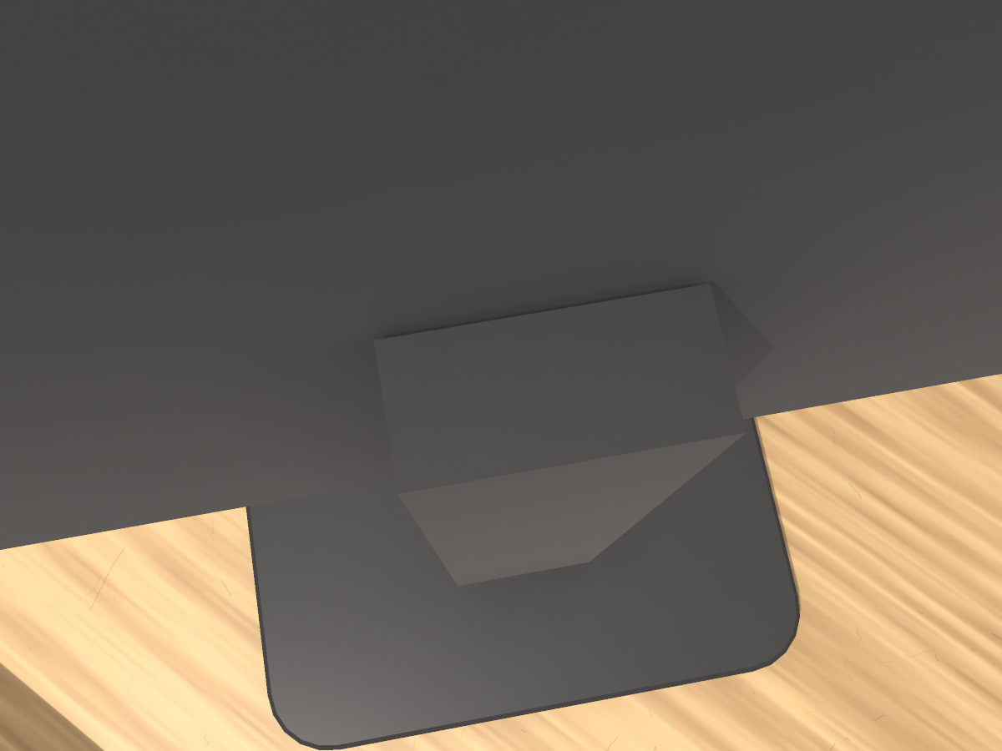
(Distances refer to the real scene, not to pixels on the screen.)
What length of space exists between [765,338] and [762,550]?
0.753 feet

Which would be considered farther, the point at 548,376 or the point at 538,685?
the point at 538,685

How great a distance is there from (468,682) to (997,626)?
0.728 ft

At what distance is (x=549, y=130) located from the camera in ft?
0.352

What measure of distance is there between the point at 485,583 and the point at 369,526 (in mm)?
54

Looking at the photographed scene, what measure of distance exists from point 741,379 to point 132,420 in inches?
5.57

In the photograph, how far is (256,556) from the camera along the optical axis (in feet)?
1.374

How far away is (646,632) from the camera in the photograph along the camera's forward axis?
1.352 ft

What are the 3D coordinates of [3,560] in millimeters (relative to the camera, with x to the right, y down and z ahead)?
(-210, 78, 428)

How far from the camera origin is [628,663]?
40.9 centimetres

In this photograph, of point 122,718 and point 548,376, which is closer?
point 548,376

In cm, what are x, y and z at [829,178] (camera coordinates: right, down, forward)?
(4.4, -2.6, 13.4)

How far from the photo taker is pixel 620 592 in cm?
41.6

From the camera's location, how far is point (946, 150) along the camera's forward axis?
0.132 meters

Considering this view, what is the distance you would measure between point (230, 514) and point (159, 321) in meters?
0.307

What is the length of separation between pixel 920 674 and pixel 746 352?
0.863ft

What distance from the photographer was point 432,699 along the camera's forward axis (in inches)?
15.94

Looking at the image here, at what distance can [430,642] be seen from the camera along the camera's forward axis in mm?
411

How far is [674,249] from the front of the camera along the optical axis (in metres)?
0.150

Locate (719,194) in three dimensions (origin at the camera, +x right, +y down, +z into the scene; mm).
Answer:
(29, -24, 132)
